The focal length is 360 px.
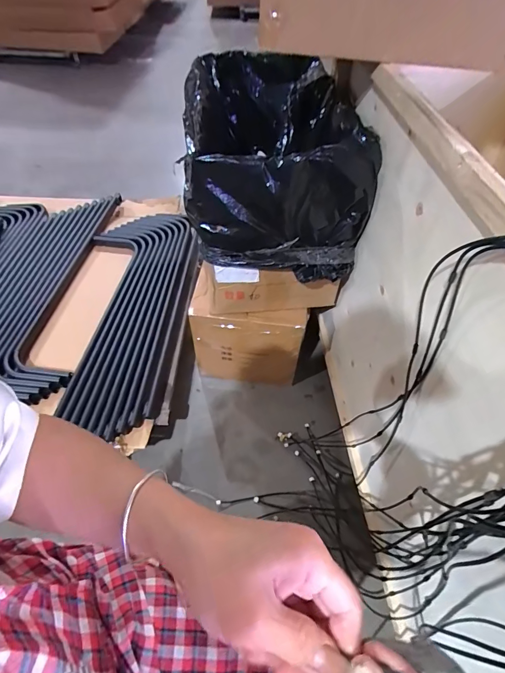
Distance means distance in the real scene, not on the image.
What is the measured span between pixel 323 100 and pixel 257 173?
15.13 inches

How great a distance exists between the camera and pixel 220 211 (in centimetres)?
71.5

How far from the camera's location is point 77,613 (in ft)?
0.794

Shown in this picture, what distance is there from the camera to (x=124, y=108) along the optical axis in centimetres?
230.2

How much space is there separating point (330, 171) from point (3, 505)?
2.155 ft

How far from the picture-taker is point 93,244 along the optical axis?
1.409 meters

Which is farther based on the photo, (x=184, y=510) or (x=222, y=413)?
(x=222, y=413)

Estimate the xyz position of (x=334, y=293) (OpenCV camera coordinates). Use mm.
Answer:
(212, -112, 938)

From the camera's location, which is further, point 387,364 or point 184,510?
point 387,364

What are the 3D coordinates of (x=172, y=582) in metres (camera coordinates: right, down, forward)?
(-0.088, 0.270, 0.400)

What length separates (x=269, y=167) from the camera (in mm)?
631

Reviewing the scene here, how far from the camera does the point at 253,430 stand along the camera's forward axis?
110.3cm

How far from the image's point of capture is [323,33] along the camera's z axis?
2.050 ft

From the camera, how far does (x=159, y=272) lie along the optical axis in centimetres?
136.8

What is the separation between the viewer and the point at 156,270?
4.492ft

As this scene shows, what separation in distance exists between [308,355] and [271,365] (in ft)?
0.826

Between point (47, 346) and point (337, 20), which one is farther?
point (47, 346)

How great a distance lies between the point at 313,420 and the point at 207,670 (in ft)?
2.691

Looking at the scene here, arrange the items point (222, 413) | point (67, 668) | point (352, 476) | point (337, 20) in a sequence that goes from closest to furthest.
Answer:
point (67, 668), point (337, 20), point (352, 476), point (222, 413)

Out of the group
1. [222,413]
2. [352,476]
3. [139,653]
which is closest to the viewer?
[139,653]

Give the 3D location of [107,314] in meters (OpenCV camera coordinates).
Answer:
(-0.495, -0.074, 1.241)

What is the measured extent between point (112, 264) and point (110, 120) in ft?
4.719

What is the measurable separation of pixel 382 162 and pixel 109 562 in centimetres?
77.1
